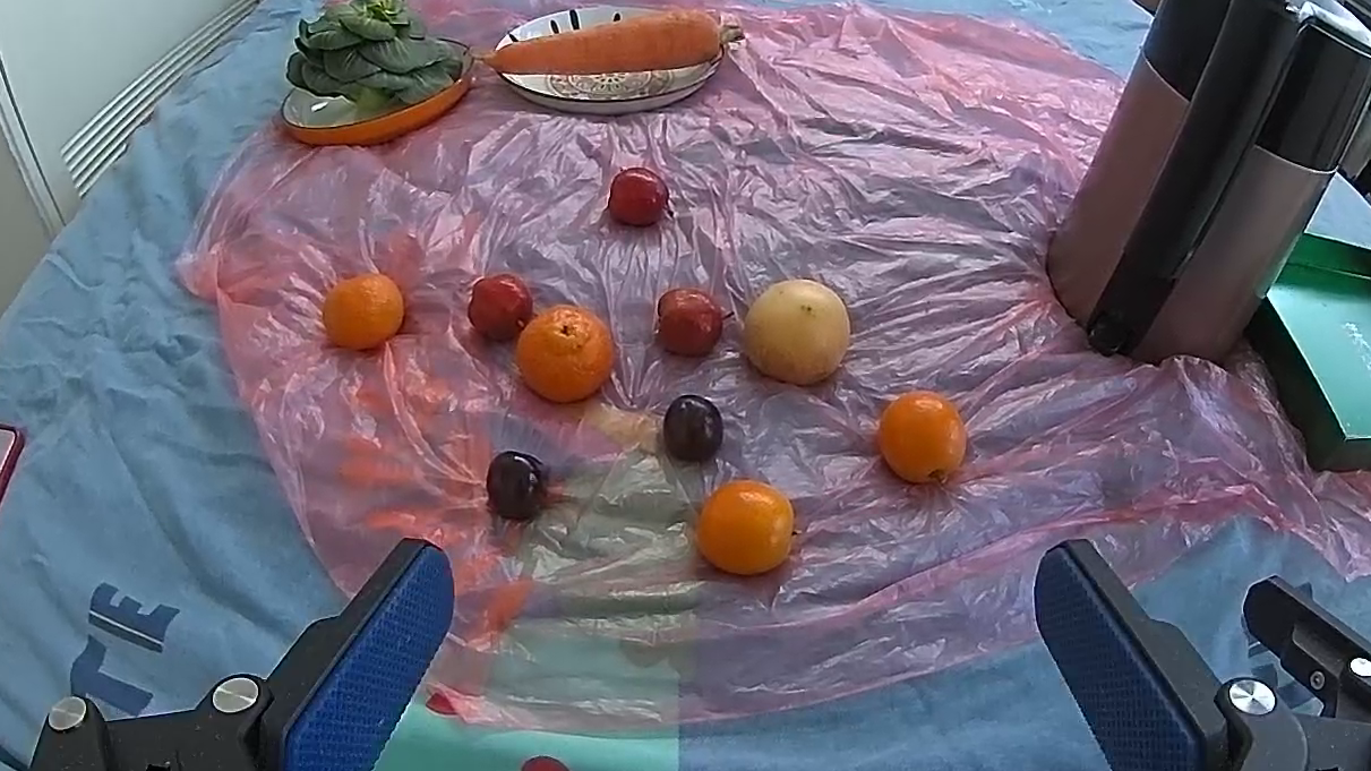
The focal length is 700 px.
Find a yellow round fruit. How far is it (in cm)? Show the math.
Pixel: (799, 330)
Edge pixels: (743, 332), (850, 332)
Size in the image = 850 - 743 = 107 px
Real size: about 5.2 cm
Distance from the camera = focal length * real size / size in the image = 700 * 5.2 / 107 = 34.0 cm
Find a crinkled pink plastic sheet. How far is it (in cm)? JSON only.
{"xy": [900, 161], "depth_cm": 45.3}
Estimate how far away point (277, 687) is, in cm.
6.6
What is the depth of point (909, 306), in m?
0.37
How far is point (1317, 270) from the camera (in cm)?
45.1
